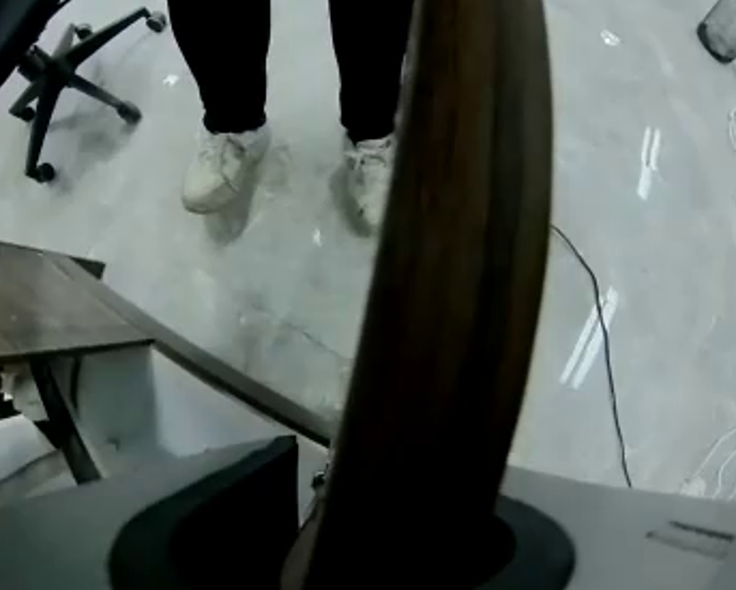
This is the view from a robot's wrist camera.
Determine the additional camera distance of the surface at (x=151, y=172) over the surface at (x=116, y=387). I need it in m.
0.250 m
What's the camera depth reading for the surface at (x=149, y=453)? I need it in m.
0.444 m
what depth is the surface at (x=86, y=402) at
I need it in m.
0.446 m
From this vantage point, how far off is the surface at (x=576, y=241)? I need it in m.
0.674 m
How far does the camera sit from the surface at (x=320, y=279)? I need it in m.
0.678 m
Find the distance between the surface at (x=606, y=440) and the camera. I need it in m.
0.661 m
